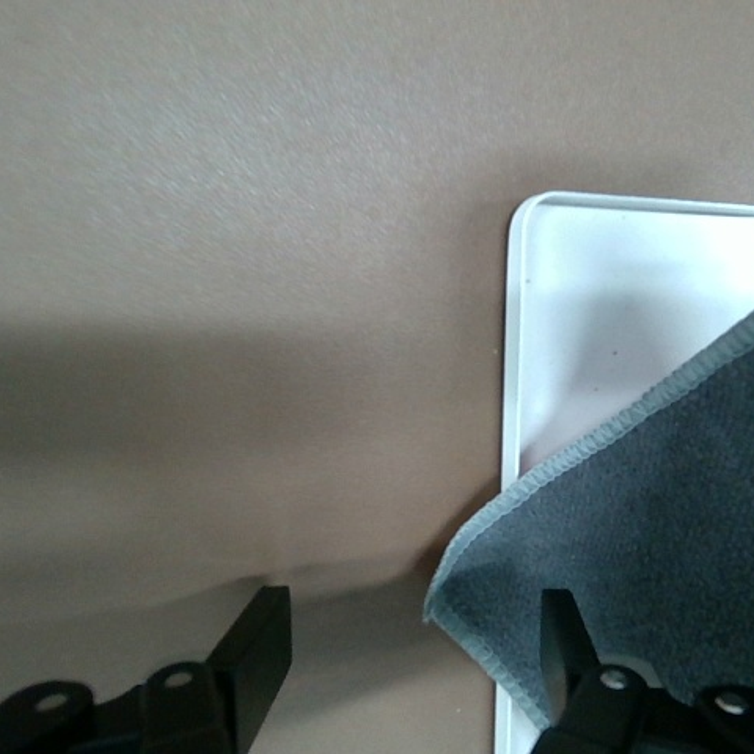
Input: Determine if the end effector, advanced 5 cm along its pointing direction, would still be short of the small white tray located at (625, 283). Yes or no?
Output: no
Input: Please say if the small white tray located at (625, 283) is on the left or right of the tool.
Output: From what I can see, right.
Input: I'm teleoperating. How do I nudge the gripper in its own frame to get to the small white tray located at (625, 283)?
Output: It's 6.2 cm right, 9.0 cm up and 2.7 cm forward.
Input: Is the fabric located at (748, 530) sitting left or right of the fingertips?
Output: Hmm, right.
